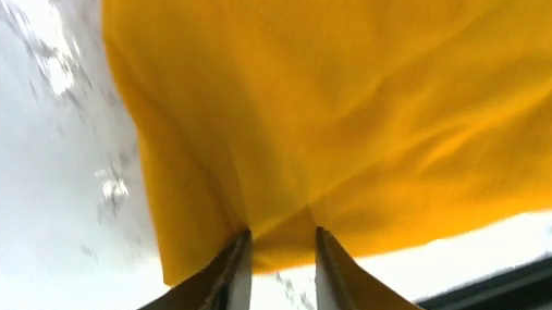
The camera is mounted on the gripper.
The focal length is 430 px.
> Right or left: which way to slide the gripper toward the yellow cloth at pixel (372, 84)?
Right
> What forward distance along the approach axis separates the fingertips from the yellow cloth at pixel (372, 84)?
1.1 inches
